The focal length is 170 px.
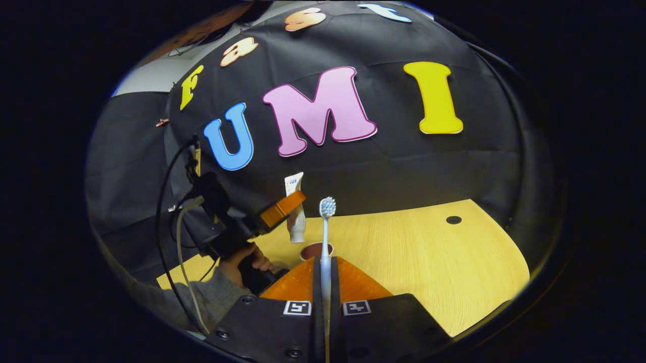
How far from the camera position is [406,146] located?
45.8 cm

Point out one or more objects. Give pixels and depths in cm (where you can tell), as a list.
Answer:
- toothbrush [326, 237]
- wooden counter [429, 252]: 29.6 cm

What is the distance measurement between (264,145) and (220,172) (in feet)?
1.076

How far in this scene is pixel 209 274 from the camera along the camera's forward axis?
370mm

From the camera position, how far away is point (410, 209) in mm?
550

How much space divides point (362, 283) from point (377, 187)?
1.653 feet

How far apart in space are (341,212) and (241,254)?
1.599 feet

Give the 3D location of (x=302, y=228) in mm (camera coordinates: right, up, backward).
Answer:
(-41, -93, -303)

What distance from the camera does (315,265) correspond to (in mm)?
121

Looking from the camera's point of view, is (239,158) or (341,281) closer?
(341,281)

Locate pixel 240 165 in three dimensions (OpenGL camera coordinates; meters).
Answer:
(-0.368, 0.105, -0.650)

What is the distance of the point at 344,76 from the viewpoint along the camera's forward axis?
1.333 feet

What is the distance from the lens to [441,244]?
0.299 meters

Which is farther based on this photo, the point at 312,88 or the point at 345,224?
the point at 345,224

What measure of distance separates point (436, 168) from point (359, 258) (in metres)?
0.411

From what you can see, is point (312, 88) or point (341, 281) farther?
point (312, 88)

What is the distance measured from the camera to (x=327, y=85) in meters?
0.433

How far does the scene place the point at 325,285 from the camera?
0.095 m
